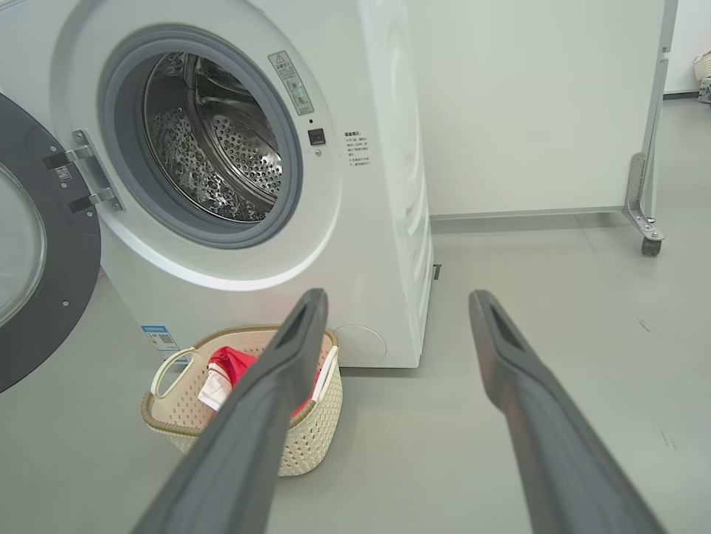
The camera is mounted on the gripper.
Quick one: pixel <708, 61> or pixel <80, 243>, which is farther out from the camera? Tell me briefly. -> Pixel <708, 61> is the more distant one.
Work out how far pixel <432, 85> is from the camera's viewpoint. A rough figure will do. Tell me briefly. -> It's 98 centimetres away.
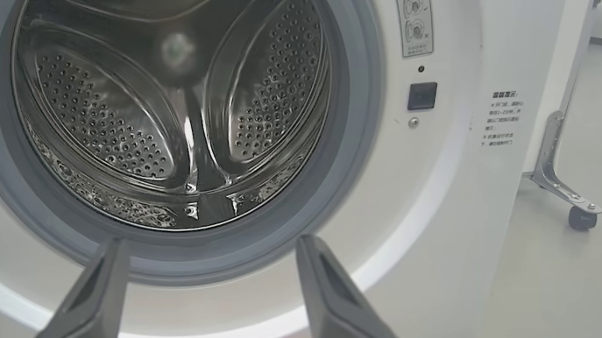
Quick one: pixel <496, 116> or pixel <34, 168>, which is farther out from the camera? Tell me briefly. -> Pixel <496, 116> is the more distant one.
Work out how far pixel <355, 229> is from the camera's viewpoint. A rough figure will do. Tell me briefly. -> It's 40 centimetres away.
